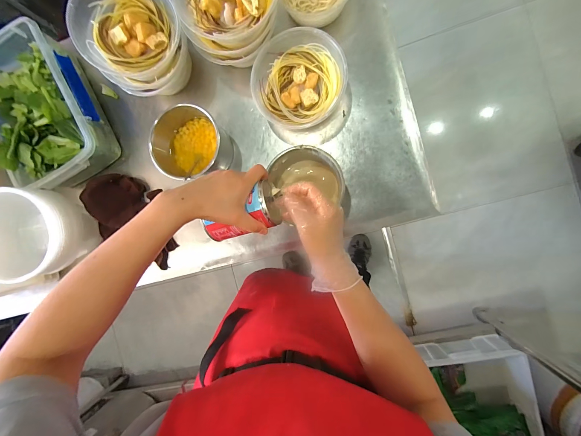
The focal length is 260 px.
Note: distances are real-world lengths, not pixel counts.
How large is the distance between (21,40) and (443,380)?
153.2cm

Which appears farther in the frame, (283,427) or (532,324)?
(532,324)

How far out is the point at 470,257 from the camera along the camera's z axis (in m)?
1.27

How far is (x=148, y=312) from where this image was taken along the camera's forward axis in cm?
153.6

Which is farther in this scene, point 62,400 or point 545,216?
point 545,216

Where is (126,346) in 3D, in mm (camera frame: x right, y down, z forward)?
(-949, 746, 1523)

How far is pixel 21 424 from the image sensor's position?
189 millimetres

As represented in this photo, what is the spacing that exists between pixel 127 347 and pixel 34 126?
145.8cm

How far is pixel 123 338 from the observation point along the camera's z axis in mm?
1519

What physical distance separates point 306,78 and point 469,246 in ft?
3.97

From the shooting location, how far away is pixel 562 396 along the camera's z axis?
3.356 ft

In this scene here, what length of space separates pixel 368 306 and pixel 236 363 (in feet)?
0.70

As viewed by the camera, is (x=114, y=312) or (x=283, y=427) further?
(x=114, y=312)

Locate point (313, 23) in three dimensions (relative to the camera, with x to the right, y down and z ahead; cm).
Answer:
(4.5, -37.3, 50.4)

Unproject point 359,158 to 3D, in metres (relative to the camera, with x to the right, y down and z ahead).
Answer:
(0.134, -0.117, 0.512)

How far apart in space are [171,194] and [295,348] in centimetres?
27.6

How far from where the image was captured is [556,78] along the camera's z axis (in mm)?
1149

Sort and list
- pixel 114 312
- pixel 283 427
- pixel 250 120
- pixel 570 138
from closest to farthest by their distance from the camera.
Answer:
1. pixel 283 427
2. pixel 114 312
3. pixel 250 120
4. pixel 570 138

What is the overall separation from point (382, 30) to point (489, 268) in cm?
123.1

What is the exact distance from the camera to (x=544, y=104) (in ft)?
3.89

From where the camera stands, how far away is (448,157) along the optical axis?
1.20 metres

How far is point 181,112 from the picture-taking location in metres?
0.52

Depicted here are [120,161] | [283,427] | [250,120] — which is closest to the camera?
[283,427]
